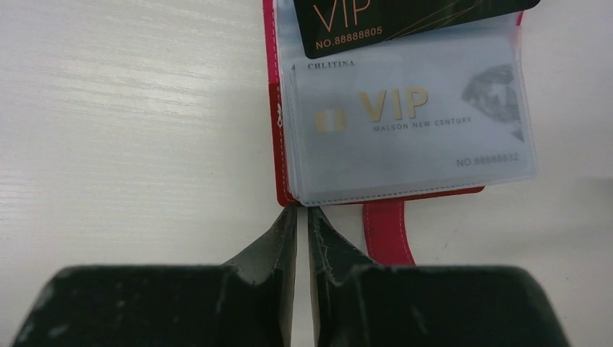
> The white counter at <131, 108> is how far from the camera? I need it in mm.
124 mm.
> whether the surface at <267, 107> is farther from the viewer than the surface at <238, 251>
No.
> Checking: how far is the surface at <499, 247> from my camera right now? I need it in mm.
175 mm.
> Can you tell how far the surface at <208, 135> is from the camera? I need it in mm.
131 mm.
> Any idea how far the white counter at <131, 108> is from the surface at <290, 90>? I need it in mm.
64 mm.
